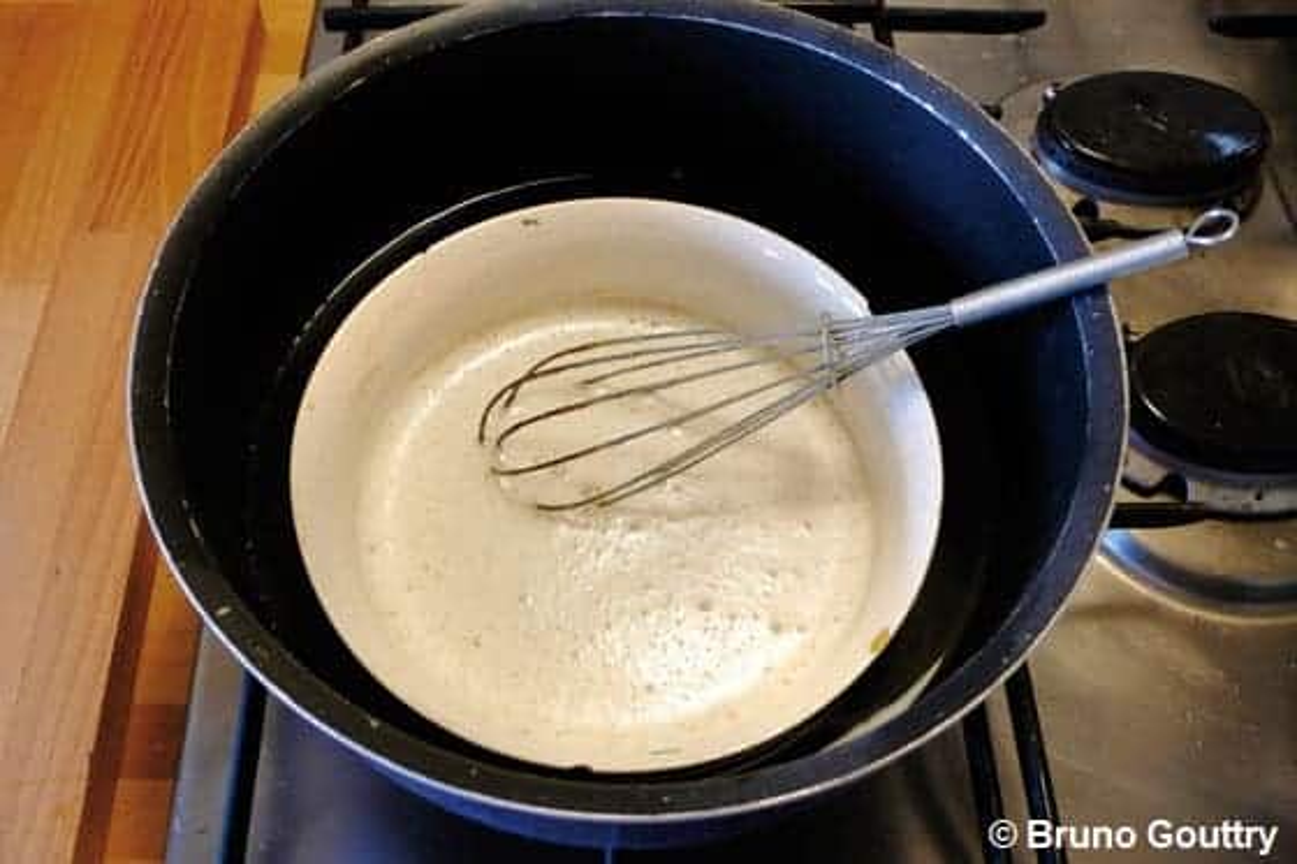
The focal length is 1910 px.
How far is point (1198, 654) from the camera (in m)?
0.57
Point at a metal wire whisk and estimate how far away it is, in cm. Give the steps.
Pixel: (783, 348)
Edge pixels: (478, 438), (1235, 230)
Size in pixels = sqrt((1235 - 478)**2 + (438 - 230)**2) = 785 px
True size ~ 24.6 cm
Distance = focal length * true size / size in pixels = 1910 * 24.6 / 785 = 59.9 cm
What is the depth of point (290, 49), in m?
0.73
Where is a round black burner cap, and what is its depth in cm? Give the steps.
Pixel: (1152, 137)
Edge pixels: (1036, 130), (1268, 144)
Size in pixels = sqrt((1268 - 1036)**2 + (144 - 130)**2) = 232 px
True size ~ 7.8 cm
Distance = focal length * true size / size in pixels = 1910 * 7.8 / 232 = 64.2 cm
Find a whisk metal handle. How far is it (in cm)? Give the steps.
Pixel: (1094, 269)
Edge pixels: (953, 316), (1237, 221)
Size in pixels = sqrt((1237 - 953)**2 + (316 - 221)**2) = 299 px
True size ~ 8.4 cm
Distance = focal length * true size / size in pixels = 1910 * 8.4 / 299 = 53.7 cm
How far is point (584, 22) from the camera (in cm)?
60.4
